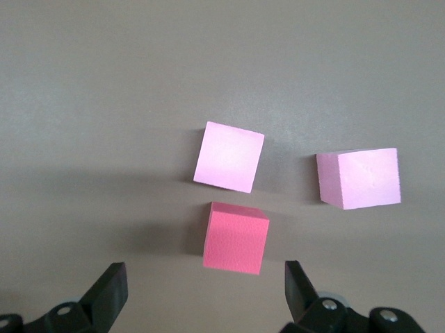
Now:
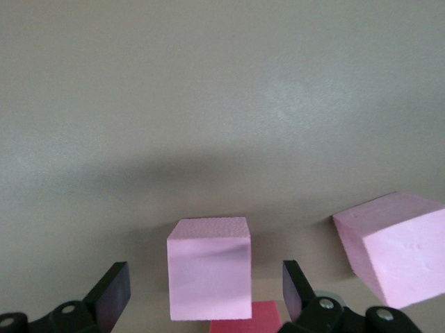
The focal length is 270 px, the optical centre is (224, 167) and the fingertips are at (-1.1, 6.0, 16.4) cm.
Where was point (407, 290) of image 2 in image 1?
[357, 197]
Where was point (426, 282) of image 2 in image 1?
[370, 195]
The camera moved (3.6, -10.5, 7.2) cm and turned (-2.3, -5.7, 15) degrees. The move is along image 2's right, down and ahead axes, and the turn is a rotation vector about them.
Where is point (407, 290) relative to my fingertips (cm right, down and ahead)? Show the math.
In image 1: (357, 197)
Lens distortion: small
Corrected for the turn = (357, 197) rotated by (2.3, 5.7, -15) degrees = (394, 147)
Disparity in y = 147 − 290 = -143 px
Pixels from centre = 147 − 167 = -20 px
Depth = (focal length × move down − pixels from centre × move ahead) ÷ disparity = (270 × (-10.5) − (-20) × 7.2) ÷ (-143) = (-2835 − (-144)) ÷ (-143) = -2691 ÷ (-143) = 18.8 cm
Right of the camera ≈ 12.9 cm
Down from the camera ≈ 8.7 cm
Offset = (right, down, depth) − fingertips = (12.9, 8.7, 18.8) − (-1.1, 6.0, 16.4) = (14.0, 2.7, 2.4) cm
Between the fingers? no
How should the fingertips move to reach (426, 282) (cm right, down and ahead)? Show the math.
In image 1: (370, 195)
Lens distortion: small
Corrected for the turn = (370, 195) rotated by (2.3, 5.7, -15) degrees = (407, 141)
Disparity in y = 141 − 282 = -141 px
Pixels from centre = 141 − 167 = -26 px
Depth = (focal length × move down − pixels from centre × move ahead) ÷ disparity = (270 × (-10.5) − (-26) × 7.2) ÷ (-141) = (-2835 − (-187.2)) ÷ (-141) = -2647.8 ÷ (-141) = 18.8 cm
Right of the camera ≈ 14.3 cm
Down from the camera ≈ 8.1 cm
Offset = (right, down, depth) − fingertips = (14.3, 8.1, 18.8) − (-1.1, 6.0, 16.4) = (15.4, 2.1, 2.4) cm
Between the fingers? no
